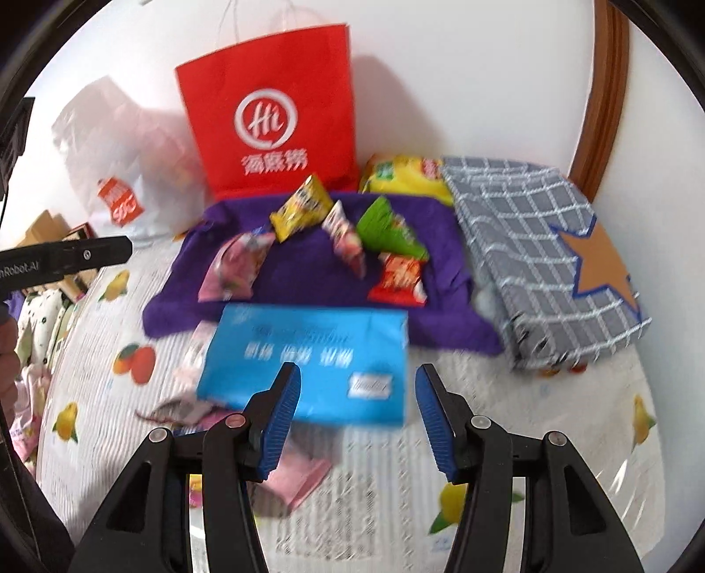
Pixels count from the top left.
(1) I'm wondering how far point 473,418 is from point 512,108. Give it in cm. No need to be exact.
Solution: Approx. 52 centimeters.
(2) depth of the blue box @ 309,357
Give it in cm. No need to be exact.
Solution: Approx. 18 centimeters.
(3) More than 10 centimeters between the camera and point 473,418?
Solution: No.
